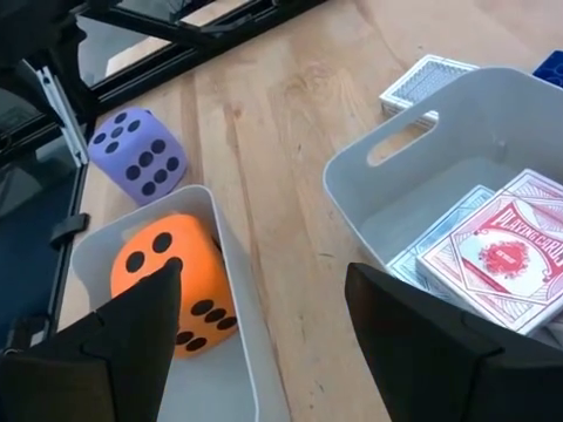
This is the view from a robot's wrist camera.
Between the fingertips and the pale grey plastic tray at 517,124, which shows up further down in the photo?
The fingertips are further down in the photo.
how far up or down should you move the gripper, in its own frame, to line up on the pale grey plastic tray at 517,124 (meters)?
The gripper should go 0.024 meters up.
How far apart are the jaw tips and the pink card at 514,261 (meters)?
I'd put it at 0.181 meters.
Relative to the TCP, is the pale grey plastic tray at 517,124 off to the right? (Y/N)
Y
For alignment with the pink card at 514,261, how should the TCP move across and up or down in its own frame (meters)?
The alignment correction needed for the pink card at 514,261 in gripper coordinates is 0.150 meters right and 0.043 meters down.
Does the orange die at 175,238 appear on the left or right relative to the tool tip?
Left!
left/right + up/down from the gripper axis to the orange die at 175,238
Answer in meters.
The gripper should go 0.047 meters left and 0.056 meters down.
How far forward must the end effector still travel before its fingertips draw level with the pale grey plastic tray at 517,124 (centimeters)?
I'd say 15.8 centimeters.
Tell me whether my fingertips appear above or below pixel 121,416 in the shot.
In the shot, the fingertips are above pixel 121,416.
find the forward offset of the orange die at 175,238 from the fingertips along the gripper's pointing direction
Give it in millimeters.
About 151 millimeters, forward only.
